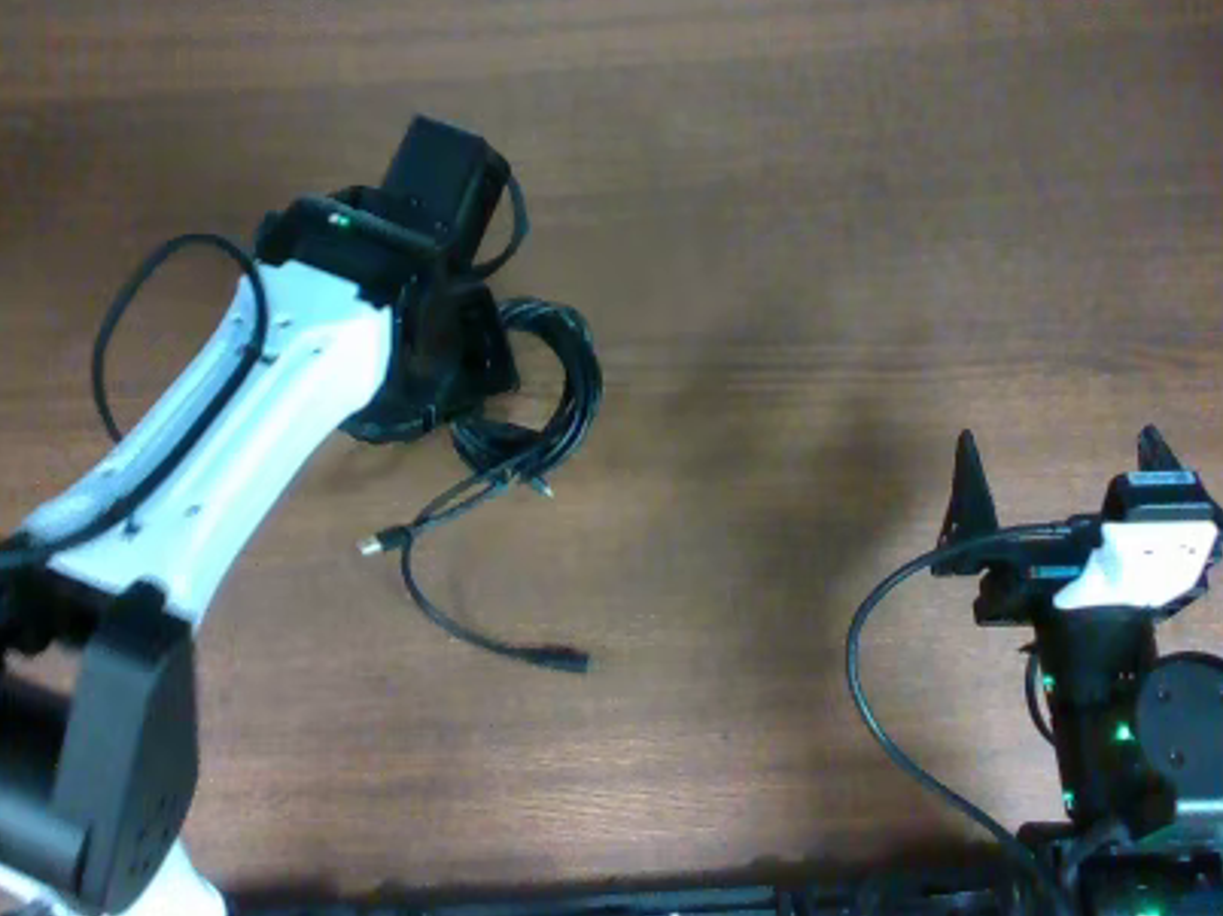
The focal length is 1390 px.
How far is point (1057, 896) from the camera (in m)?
0.65
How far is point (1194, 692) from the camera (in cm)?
60.3
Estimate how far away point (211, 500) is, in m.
0.49
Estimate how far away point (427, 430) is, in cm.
78.8
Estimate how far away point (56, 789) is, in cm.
46.6
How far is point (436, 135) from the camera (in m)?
0.67
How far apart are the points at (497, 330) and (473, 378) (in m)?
0.03
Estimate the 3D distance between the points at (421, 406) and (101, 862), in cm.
34.4
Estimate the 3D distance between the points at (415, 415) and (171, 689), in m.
0.34
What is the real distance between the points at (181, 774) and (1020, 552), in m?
0.43
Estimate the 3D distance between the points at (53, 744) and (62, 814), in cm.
2.4
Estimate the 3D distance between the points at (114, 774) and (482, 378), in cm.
36.3
